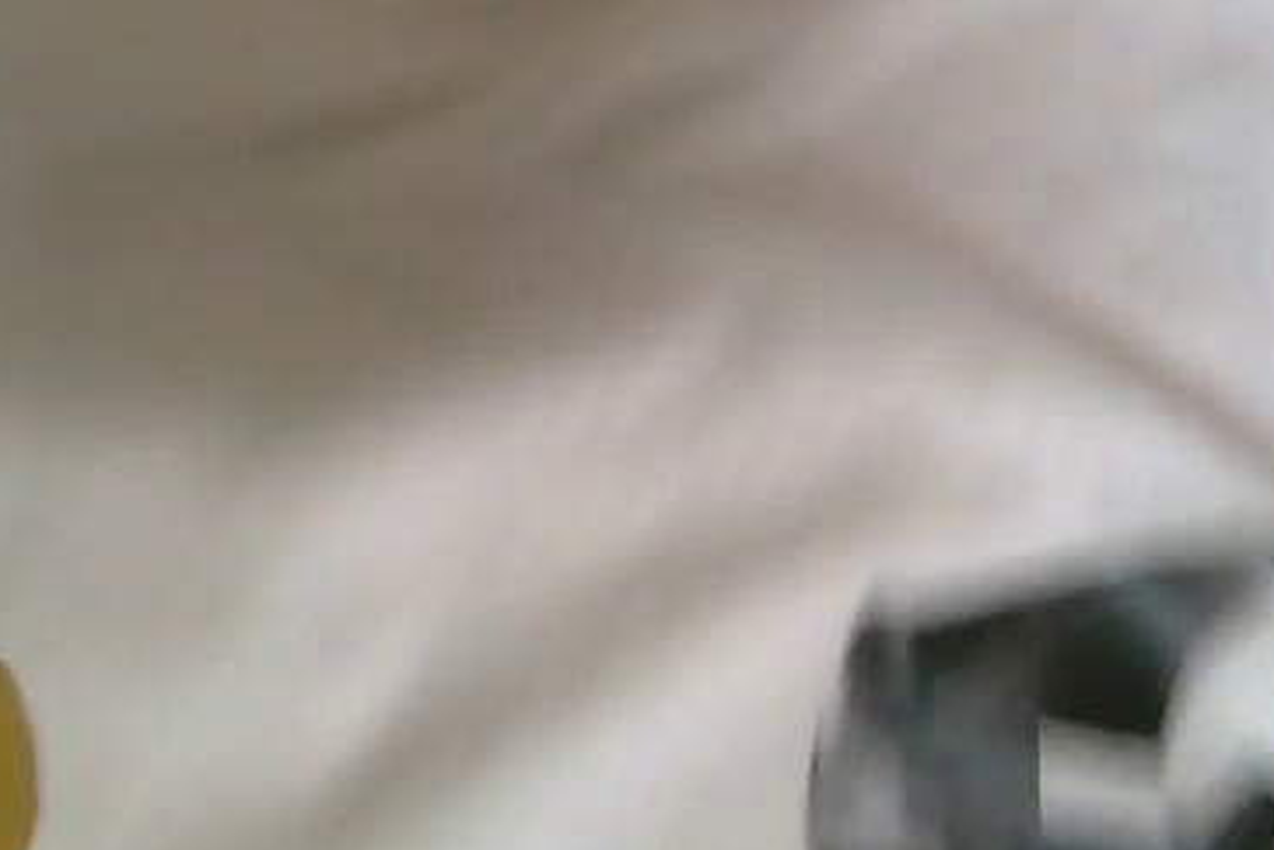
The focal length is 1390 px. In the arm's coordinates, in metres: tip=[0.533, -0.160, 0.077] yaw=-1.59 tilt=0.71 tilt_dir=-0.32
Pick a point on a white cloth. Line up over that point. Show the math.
White cloth: at (229, 274)
Where the gripper would land: (518, 650)
Gap right in the image ≈ -0.034 m
Gap up in the image ≈ 0.042 m
Image right, in the arm's axes = (cos(yaw), sin(yaw)) = (cos(-1.59), sin(-1.59)) = (-0.019, -1.000)
Image up, in the arm's axes = (-sin(yaw), cos(yaw)) = (1.000, -0.019)
Move = gap right * image right + gap up * image up = -0.034 * (-0.019, -1.000) + 0.042 * (1.000, -0.019) = (0.043, 0.033) m
Goal = tip + move = (0.533, -0.160) + (0.043, 0.033) = (0.576, -0.127) m
Distance to move = sqrt(0.043^2 + 0.033^2) = 0.054 m
Lined up before the move (within 0.02 m)? 0.054 >= 0.02, so no
